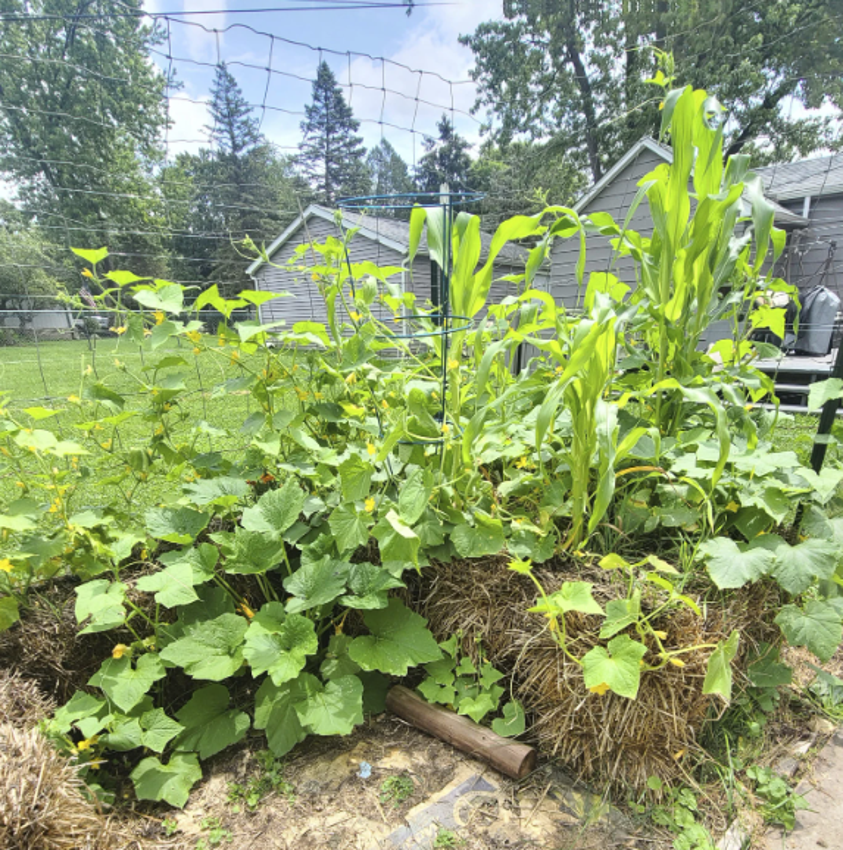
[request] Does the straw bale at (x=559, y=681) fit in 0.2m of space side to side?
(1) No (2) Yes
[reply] (1) No
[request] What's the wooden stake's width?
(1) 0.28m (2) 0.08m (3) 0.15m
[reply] (2) 0.08m
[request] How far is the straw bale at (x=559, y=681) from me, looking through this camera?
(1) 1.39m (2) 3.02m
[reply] (1) 1.39m
